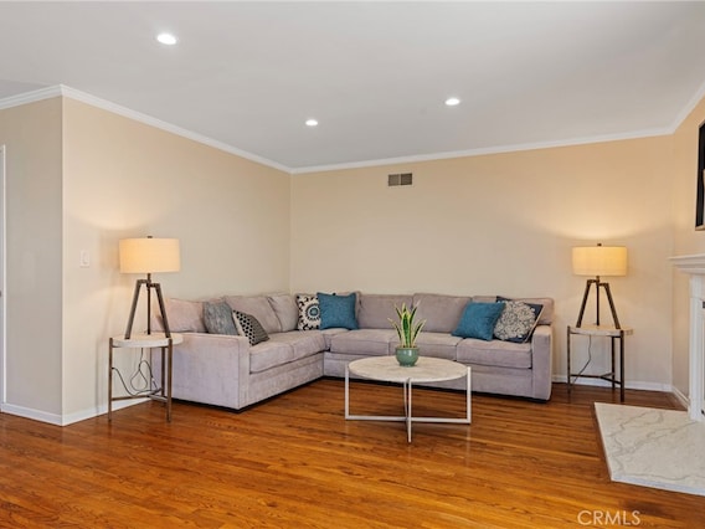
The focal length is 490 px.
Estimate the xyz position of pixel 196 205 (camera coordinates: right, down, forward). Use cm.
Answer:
(-158, -60, 490)

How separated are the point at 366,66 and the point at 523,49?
965 millimetres

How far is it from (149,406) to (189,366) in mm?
466

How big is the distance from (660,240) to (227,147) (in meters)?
4.49

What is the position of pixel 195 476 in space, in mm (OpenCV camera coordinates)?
(-876, 1179, 2695)

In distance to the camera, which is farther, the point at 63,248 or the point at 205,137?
the point at 205,137

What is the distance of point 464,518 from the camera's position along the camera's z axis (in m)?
2.27

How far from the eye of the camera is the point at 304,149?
17.9 ft

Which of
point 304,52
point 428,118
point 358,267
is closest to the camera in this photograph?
point 304,52

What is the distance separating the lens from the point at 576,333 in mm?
4515

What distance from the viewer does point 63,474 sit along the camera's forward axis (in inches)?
106

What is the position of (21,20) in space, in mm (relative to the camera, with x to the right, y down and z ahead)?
(-1793, -1322, 2590)

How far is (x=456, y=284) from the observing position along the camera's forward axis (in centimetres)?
562

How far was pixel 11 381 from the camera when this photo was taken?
3.79m

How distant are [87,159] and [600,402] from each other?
4.68 m

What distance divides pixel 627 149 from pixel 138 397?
5050 millimetres

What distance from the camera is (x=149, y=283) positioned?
12.8 ft

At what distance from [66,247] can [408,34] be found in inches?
112

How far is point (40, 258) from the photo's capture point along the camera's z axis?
366 cm

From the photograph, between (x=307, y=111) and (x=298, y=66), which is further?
(x=307, y=111)

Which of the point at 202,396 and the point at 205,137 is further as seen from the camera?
the point at 205,137

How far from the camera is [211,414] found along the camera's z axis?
386 centimetres

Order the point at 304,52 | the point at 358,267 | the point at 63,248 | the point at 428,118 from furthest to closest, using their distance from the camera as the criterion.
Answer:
the point at 358,267 > the point at 428,118 > the point at 63,248 > the point at 304,52
